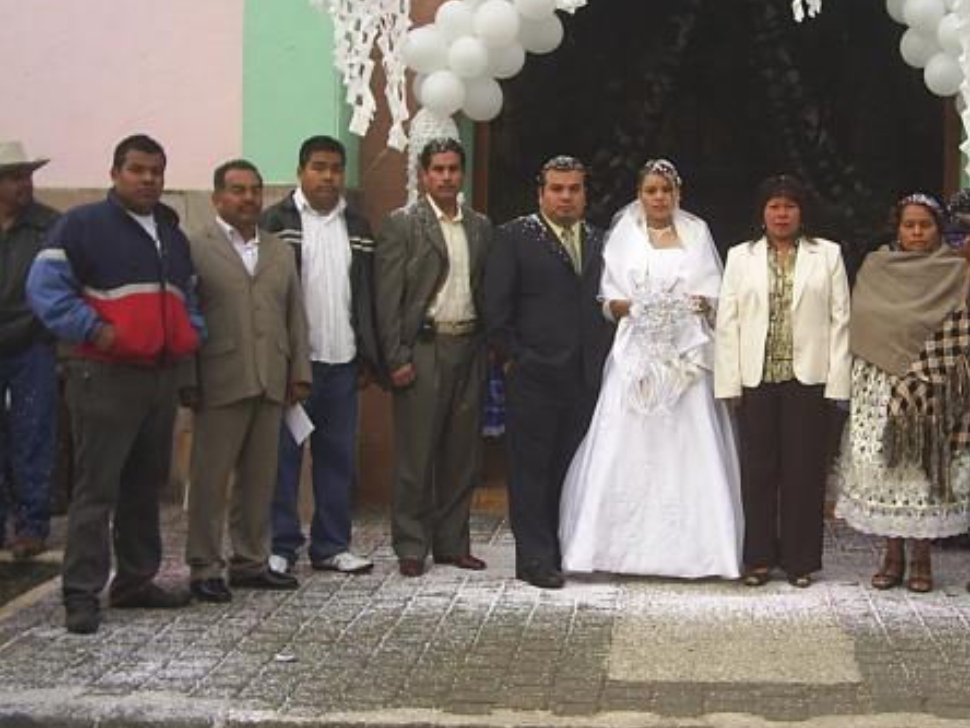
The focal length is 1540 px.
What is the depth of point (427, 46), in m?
7.211
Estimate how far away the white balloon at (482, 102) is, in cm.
743.0
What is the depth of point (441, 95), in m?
7.203
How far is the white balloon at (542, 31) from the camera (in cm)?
735.2
